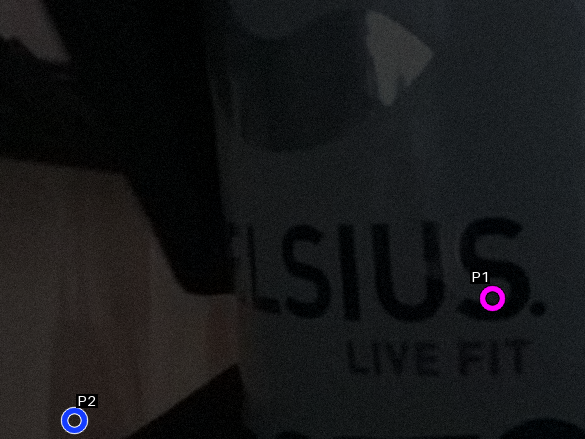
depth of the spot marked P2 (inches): 15
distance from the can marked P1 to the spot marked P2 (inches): 14
